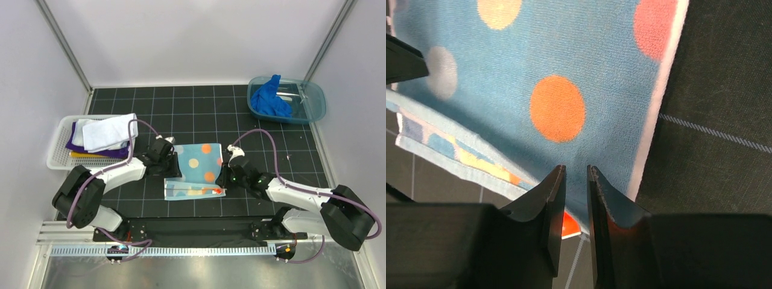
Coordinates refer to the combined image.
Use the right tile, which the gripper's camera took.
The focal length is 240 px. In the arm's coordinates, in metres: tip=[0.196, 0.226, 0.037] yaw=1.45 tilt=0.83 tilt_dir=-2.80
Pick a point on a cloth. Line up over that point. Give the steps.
Cloth: pixel (567, 61)
Where the gripper would land: (586, 166)
Error right in the image ≈ -0.012 m
Error up in the image ≈ 0.071 m
Image right, in the arm's axes = (cos(yaw), sin(yaw)) = (cos(1.45), sin(1.45)) = (0.121, 0.993)
Image up, in the arm's axes = (-sin(yaw), cos(yaw)) = (-0.993, 0.121)
Move = error right × image right + error up × image up = -0.012 × (0.121, 0.993) + 0.071 × (-0.993, 0.121) = (-0.072, -0.003) m
Target = tip + move = (0.196, 0.226) + (-0.072, -0.003) = (0.124, 0.223) m
Length of the move = √((-0.072)² + (-0.003)²) = 0.072 m
Lined up already (within 0.02 m)? 0.072 ≥ 0.02, so no
